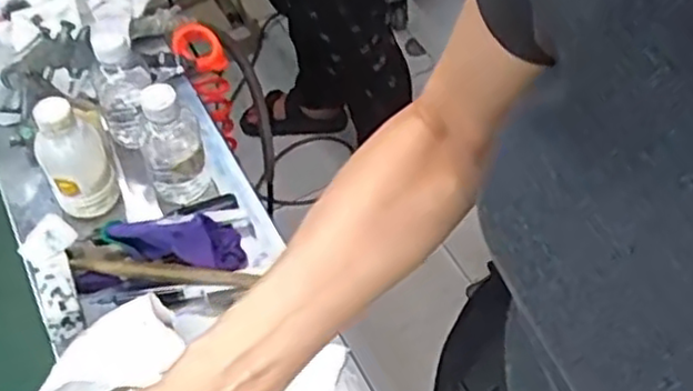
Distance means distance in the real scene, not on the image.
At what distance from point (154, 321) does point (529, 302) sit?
0.435 m

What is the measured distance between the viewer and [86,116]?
77.1 cm

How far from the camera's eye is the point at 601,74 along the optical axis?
0.231 meters

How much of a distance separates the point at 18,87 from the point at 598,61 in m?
0.698

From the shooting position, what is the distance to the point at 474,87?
15.19 inches

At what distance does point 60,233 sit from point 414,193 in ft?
1.358

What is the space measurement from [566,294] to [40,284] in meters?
0.511

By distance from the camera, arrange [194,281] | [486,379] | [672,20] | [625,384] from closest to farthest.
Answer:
[672,20] < [625,384] < [486,379] < [194,281]

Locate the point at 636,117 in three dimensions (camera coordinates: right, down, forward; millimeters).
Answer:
(90, -24, 226)

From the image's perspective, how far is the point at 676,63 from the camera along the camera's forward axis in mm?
211

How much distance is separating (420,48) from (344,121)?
338 millimetres

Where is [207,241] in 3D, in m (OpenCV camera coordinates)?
(-0.128, 0.042, 0.674)

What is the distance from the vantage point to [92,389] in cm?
60.6

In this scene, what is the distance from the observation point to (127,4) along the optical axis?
2.999ft

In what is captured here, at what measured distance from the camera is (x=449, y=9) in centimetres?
214.3

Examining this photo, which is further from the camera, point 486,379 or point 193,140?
point 193,140

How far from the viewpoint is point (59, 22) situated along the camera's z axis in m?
0.780

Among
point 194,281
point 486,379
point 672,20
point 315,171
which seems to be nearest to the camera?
point 672,20

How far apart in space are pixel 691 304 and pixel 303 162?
1552mm

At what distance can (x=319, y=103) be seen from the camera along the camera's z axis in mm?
1890

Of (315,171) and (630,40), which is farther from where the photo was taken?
(315,171)

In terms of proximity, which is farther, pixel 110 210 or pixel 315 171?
pixel 315 171

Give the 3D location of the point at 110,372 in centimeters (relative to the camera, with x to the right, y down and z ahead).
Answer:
(-19.7, 14.8, 61.2)
